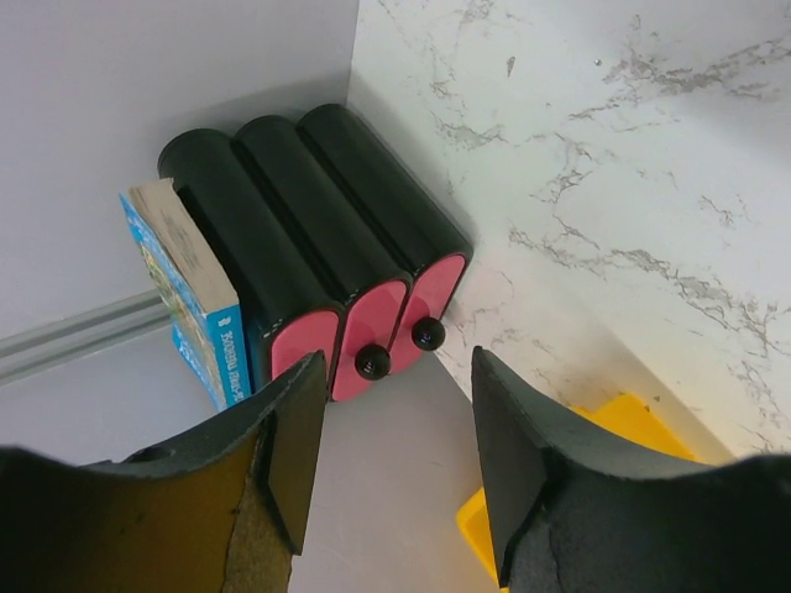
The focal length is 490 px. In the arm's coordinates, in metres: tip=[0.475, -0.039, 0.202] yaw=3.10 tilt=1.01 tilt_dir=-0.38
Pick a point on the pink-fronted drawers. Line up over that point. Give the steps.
Pink-fronted drawers: pixel (372, 321)
Where the gripper would land: (714, 216)
Error right in the image ~ -0.169 m
Error up in the image ~ -0.127 m
Image right, in the arm's axes = (cos(yaw), sin(yaw)) = (cos(3.10), sin(3.10)) = (-0.999, 0.042)
Image up, in the arm's axes = (-sin(yaw), cos(yaw)) = (-0.042, -0.999)
Move = error right * image right + error up * image up = -0.169 * (-0.999, 0.042) + (-0.127) * (-0.042, -0.999) = (0.174, 0.120) m
Target = tip + move = (0.475, -0.039) + (0.174, 0.120) = (0.649, 0.081) m
Length of the move = sqrt(0.174**2 + 0.120**2) = 0.211 m
Lined up already (within 0.02 m)? 0.211 >= 0.02, so no
